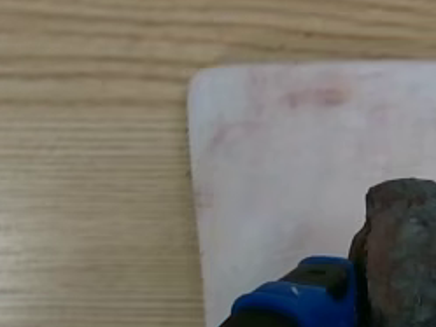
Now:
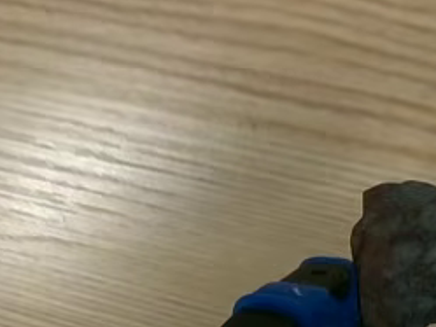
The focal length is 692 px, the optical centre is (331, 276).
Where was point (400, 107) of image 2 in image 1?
[111, 63]
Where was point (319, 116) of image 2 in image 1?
[43, 85]
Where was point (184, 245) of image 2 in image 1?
out of view
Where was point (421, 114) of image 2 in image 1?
[130, 65]
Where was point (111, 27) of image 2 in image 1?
out of view
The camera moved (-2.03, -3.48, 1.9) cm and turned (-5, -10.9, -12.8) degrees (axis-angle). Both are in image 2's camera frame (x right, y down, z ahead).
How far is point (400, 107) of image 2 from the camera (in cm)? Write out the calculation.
Match in image 1: (111, 63)
Lens distortion: small
Without the rotation = (111, 63) rotated by (5, 10.9, 12.8) degrees = (302, -25)
Shift in y = -25 - 107 = -132 px
Pixels from centre = -25 - 276 = -301 px
Depth = (focal length · move down - pixels from centre · move ahead) / shift = (692 · (-3.48) - (-301) · 1.9) / (-132) = (-2408.16 - (-571.9)) / (-132) = -1836.26 / (-132) = 13.9 cm
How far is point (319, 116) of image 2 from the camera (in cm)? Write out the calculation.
Match in image 1: (43, 85)
Lens distortion: small
Without the rotation = (43, 85) rotated by (5, 10.9, 12.8) degrees = (234, -14)
Shift in y = -14 - 116 = -130 px
Pixels from centre = -14 - 276 = -290 px
Depth = (focal length · move down - pixels from centre · move ahead) / shift = (692 · (-3.48) - (-290) · 1.9) / (-130) = (-2408.16 - (-551)) / (-130) = -1857.16 / (-130) = 14.3 cm
